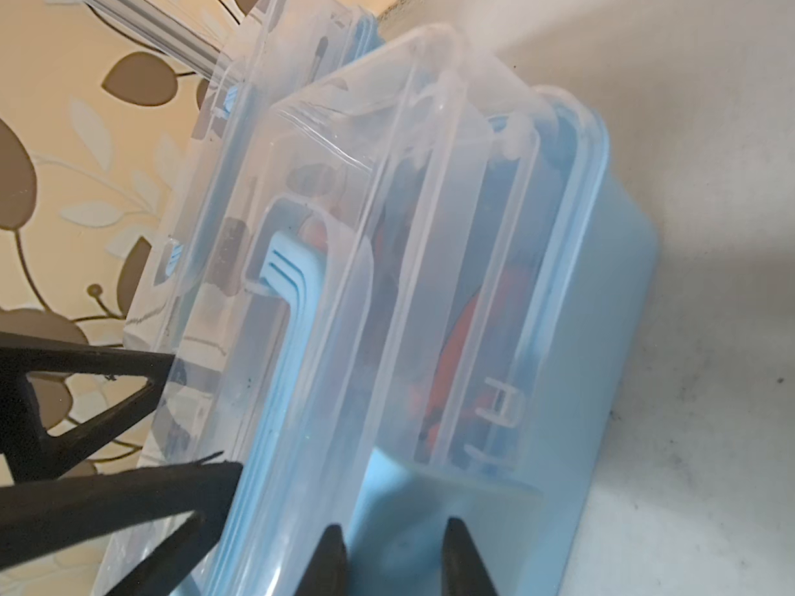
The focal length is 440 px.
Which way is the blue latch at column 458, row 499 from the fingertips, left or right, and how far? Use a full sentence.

The horizontal offset in the image from the tool tip to the blue latch at column 458, row 499 is 0.7 inches right.

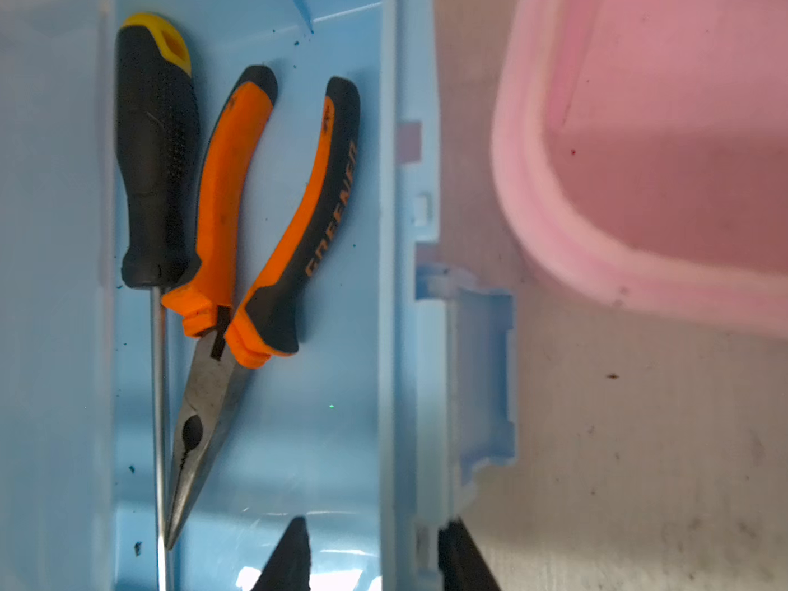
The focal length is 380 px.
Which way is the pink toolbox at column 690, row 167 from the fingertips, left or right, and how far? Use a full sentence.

The horizontal offset in the image from the tool tip to the pink toolbox at column 690, row 167 is 3.8 inches right.

